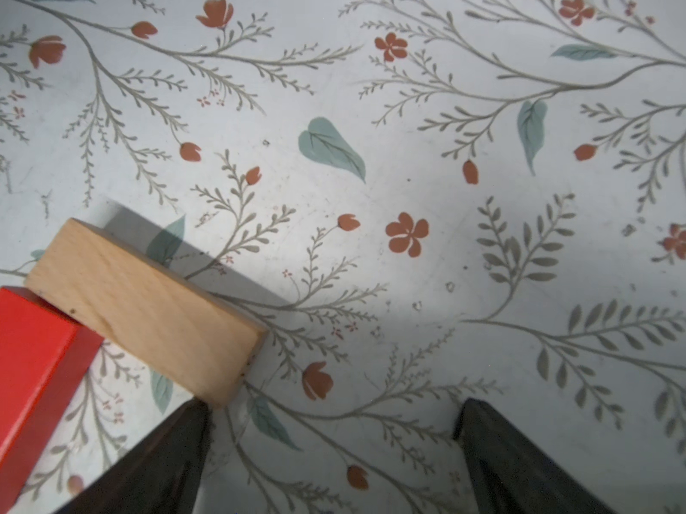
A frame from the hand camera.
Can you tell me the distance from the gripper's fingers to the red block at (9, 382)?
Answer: 9.9 cm from the fingertips.
